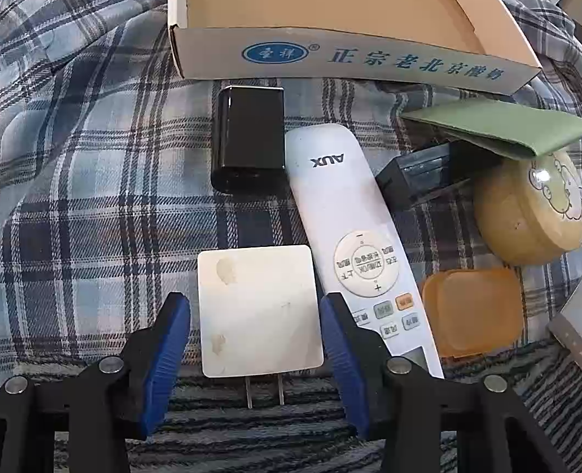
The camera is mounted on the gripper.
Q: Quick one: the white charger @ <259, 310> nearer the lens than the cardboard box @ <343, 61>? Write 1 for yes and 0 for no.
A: 1
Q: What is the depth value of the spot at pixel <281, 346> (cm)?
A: 12.1 centimeters
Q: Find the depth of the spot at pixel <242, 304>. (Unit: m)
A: 0.123 meters
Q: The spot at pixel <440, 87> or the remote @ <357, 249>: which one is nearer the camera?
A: The remote @ <357, 249>
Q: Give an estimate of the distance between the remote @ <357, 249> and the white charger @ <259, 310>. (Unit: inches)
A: 1.9 inches
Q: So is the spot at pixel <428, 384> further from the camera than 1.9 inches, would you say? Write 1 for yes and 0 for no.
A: 1
